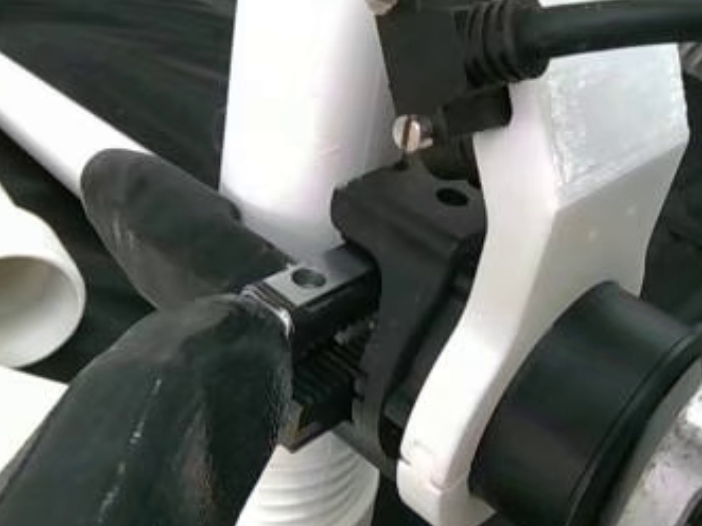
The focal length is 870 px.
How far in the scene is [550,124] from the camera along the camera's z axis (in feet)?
0.39

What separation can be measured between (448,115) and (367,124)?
4.9 cm

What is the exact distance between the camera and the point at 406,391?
0.15 m

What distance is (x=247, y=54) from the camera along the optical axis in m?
0.18

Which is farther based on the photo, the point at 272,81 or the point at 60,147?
the point at 60,147

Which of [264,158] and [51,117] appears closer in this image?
[264,158]

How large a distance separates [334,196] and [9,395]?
156 millimetres

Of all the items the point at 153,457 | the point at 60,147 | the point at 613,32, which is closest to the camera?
the point at 153,457

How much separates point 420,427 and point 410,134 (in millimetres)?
50

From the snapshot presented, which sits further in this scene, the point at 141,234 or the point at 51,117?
the point at 51,117

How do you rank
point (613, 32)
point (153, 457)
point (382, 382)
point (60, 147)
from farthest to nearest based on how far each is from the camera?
point (60, 147), point (382, 382), point (613, 32), point (153, 457)

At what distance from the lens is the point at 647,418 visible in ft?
0.44

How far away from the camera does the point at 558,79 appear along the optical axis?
0.387ft

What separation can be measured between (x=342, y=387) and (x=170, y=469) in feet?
0.29

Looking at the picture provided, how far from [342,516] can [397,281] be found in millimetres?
108

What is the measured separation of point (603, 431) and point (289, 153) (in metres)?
0.08

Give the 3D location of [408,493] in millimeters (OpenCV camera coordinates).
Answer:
(10, 41, 152)

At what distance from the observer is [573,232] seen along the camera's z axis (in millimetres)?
131

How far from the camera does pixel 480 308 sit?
0.458 feet

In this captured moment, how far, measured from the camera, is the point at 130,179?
212 mm

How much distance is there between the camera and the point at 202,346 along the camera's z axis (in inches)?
3.22

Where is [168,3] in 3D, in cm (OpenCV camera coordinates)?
(-13.1, -18.7, 63.5)

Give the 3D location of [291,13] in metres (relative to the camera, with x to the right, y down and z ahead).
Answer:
(-0.011, -0.047, 0.165)
